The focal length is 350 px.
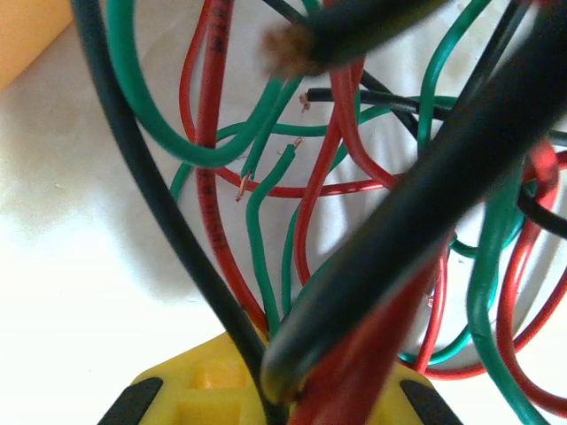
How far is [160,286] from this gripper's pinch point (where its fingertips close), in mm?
38

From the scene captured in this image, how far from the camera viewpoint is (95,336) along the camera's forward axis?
0.10 meters

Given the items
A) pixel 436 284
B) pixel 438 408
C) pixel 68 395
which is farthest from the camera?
pixel 436 284

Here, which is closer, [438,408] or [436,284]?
[438,408]

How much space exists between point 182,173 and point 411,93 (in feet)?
0.29

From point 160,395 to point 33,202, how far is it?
7.4 cm

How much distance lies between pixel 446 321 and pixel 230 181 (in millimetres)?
83

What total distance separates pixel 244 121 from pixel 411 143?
2.36 inches

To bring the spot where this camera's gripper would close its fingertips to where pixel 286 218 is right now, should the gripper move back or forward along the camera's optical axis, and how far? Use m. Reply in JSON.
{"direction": "forward", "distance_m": 0.018}

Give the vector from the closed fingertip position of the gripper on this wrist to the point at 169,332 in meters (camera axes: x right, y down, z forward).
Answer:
(-0.032, -0.001, 0.006)

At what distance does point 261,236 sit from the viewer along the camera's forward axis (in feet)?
0.36

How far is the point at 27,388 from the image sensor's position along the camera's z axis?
3.58 inches

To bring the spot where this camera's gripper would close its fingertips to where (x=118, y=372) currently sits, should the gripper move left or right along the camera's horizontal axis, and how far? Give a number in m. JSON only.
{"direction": "left", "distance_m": 0.045}

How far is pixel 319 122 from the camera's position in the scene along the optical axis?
0.12 meters

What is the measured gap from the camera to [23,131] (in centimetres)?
10.4

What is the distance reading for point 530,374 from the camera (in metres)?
0.12

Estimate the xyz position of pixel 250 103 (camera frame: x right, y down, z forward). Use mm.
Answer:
(-9, -38, 117)

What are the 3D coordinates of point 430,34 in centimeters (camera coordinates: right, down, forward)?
(6.0, -7.1, 13.6)

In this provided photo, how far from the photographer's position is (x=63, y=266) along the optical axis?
98mm

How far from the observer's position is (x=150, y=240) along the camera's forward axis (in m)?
0.10

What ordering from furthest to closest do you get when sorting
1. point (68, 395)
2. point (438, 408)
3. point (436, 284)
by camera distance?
point (436, 284), point (68, 395), point (438, 408)

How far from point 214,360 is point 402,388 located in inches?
1.44

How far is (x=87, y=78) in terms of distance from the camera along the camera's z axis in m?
0.11

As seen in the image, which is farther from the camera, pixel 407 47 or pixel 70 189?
pixel 407 47

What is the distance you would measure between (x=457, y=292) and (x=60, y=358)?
12.2cm

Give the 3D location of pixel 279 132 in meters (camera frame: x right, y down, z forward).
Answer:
(0.001, -0.028, 0.117)

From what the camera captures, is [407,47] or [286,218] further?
[407,47]
